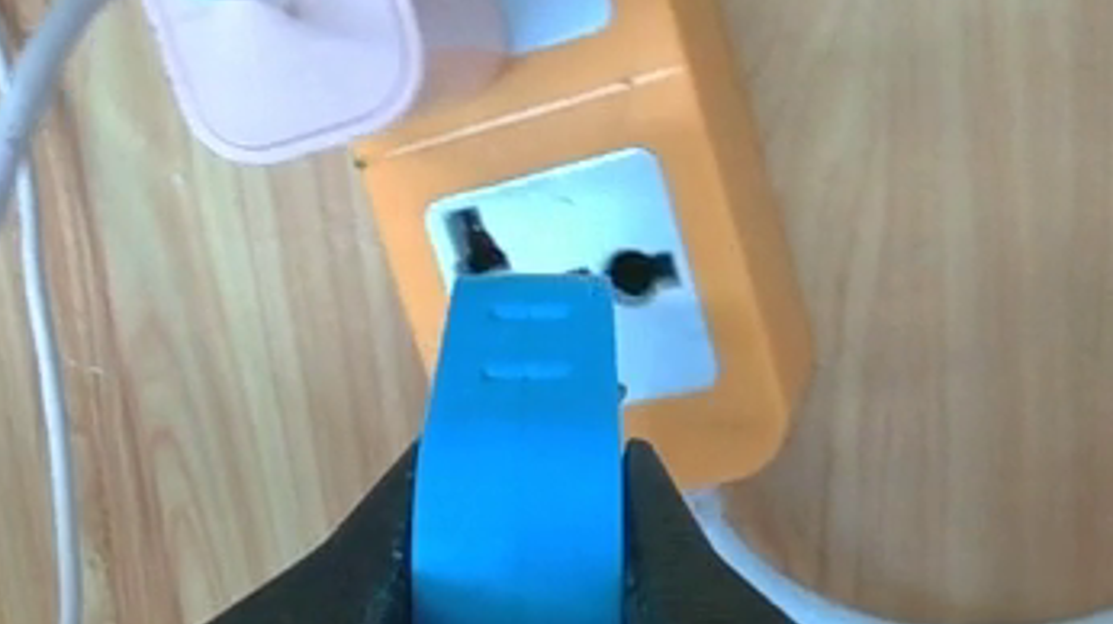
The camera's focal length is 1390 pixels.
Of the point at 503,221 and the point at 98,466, the point at 98,466 is lower.
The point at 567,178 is 1.3 inches above the work surface.
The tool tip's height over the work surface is 2.9 inches.
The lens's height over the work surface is 8.2 inches.
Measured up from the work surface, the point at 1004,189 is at 0.0 inches.
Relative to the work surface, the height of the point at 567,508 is 4.5 inches.
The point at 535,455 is 4.3 inches above the work surface.
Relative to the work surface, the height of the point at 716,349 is 1.2 inches.
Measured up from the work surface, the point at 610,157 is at 1.3 inches.
